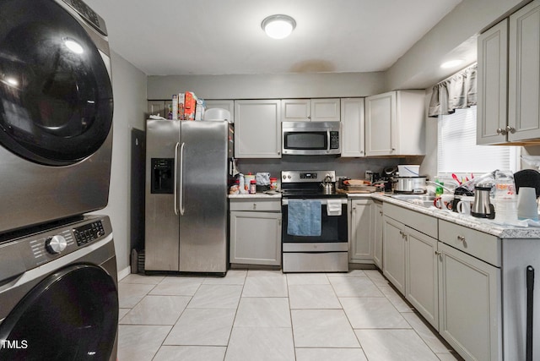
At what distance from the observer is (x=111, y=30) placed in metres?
2.15

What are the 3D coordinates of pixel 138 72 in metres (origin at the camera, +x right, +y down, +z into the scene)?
(-1.65, -1.36, 2.97)

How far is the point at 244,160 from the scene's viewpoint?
337 cm

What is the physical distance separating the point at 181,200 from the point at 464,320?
2451 mm

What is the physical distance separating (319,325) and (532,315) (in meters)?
1.18

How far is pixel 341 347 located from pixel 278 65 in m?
2.84

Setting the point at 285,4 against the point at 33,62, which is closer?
the point at 33,62

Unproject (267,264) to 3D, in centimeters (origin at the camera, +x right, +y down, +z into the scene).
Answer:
(-2, 97, 275)

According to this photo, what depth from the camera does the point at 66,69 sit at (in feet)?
2.42

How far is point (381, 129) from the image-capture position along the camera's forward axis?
9.59 ft

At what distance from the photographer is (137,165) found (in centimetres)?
288

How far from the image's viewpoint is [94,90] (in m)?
0.84

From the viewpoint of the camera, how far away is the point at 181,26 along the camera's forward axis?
6.83ft

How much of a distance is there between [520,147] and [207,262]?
2941 mm

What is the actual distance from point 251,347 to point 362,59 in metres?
3.01

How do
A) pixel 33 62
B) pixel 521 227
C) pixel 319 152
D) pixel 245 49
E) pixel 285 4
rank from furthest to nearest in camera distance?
pixel 319 152 > pixel 245 49 > pixel 285 4 > pixel 521 227 > pixel 33 62

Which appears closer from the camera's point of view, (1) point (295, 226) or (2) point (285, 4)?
(2) point (285, 4)

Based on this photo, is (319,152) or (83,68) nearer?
(83,68)

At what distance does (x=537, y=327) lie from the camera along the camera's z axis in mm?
1132

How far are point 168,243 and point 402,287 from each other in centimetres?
237

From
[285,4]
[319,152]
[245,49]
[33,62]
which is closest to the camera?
[33,62]

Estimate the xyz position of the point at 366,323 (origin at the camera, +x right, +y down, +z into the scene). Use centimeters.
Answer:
(74, 109, 180)

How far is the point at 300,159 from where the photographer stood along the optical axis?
132 inches
